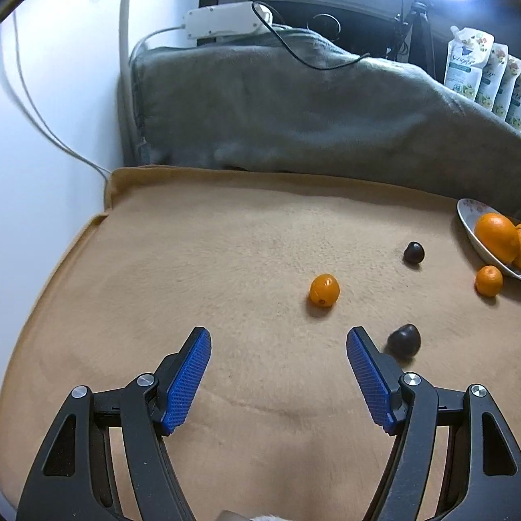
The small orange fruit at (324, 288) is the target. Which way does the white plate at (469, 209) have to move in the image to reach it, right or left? Left
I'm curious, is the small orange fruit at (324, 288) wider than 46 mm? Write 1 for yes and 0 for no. 0
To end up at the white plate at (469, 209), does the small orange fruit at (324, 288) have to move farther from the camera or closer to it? Farther
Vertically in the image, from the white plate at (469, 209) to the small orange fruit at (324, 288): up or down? Down
